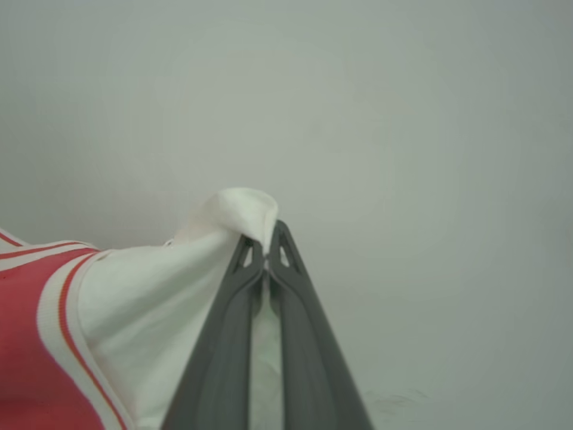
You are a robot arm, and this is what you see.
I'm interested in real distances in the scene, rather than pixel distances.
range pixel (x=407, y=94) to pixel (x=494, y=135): 107 mm
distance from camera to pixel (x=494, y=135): 339 mm
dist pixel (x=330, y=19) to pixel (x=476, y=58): 164 mm
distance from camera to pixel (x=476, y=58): 320 mm
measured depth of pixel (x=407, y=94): 341 mm
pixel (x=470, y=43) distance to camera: 317 mm
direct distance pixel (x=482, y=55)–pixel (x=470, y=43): 19 mm
